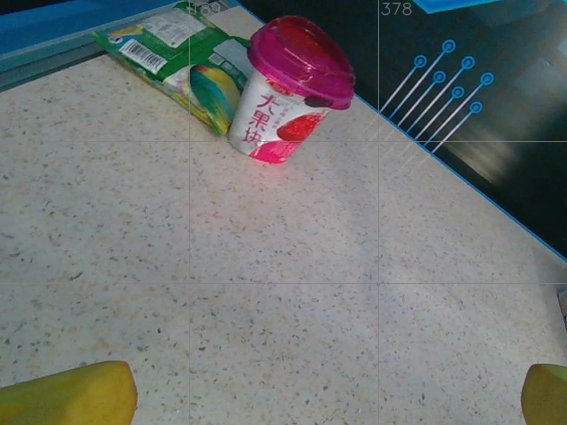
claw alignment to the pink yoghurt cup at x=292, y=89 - Left 1.2 in / up 1.5 in.
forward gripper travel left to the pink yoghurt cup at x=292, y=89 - 10.2 in.
